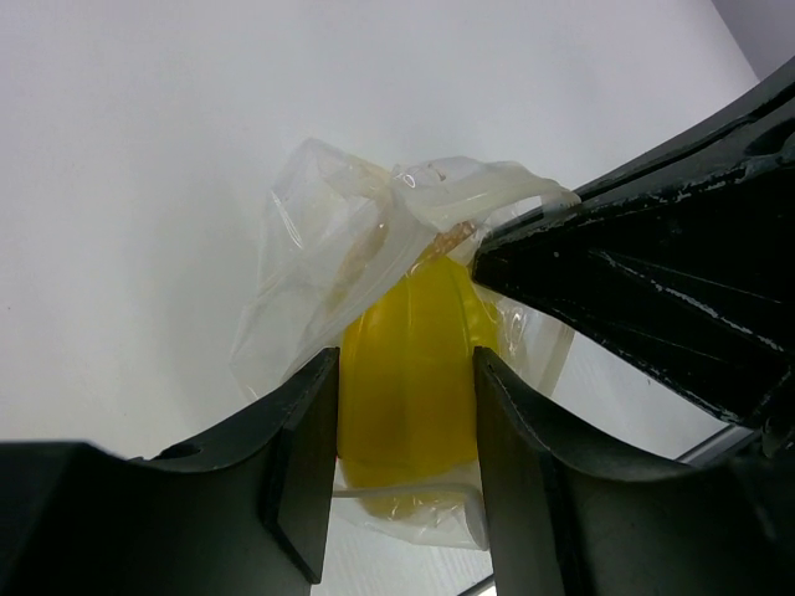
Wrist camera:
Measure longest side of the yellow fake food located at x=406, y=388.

5.9 cm

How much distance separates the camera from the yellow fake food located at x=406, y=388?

13.0 cm

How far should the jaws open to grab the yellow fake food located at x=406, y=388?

3.6 cm

